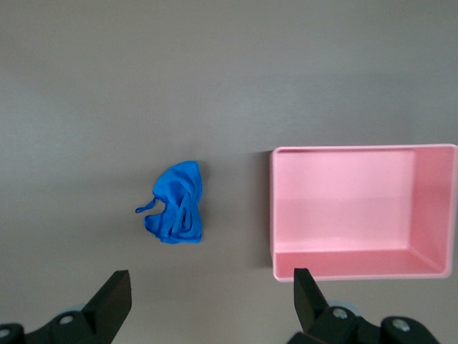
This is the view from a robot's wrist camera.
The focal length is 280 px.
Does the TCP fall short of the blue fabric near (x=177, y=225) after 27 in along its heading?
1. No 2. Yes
1

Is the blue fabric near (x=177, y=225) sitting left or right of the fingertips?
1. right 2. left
2

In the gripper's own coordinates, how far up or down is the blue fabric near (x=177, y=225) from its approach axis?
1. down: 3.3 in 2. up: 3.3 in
1

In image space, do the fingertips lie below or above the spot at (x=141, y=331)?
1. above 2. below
1

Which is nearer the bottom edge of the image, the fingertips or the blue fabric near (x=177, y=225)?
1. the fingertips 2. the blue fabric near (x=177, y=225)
1

